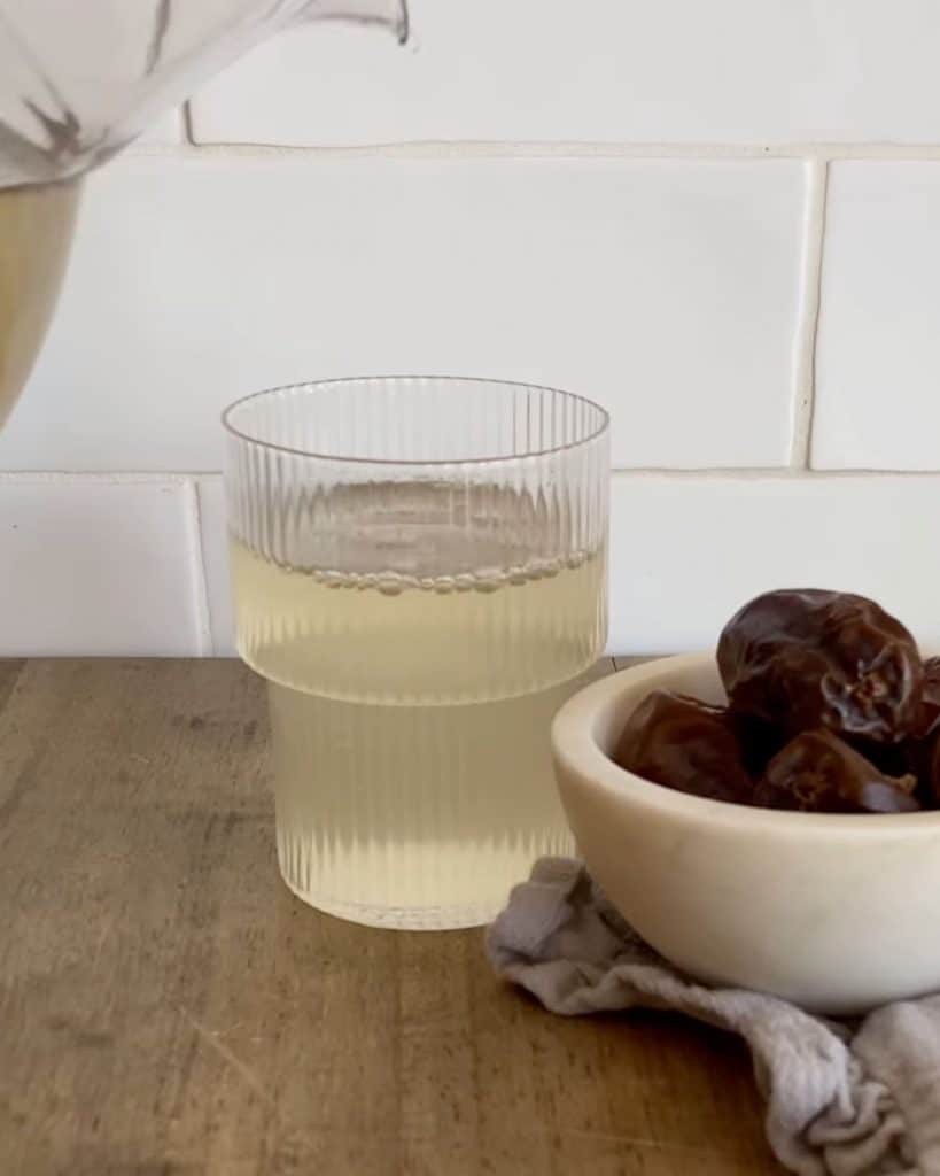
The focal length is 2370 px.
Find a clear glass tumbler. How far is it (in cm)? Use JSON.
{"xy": [416, 627], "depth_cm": 45.8}
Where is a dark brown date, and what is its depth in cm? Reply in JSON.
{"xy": [824, 666], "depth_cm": 42.8}
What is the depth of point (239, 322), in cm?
59.7
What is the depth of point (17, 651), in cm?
63.6
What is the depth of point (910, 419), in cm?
60.8
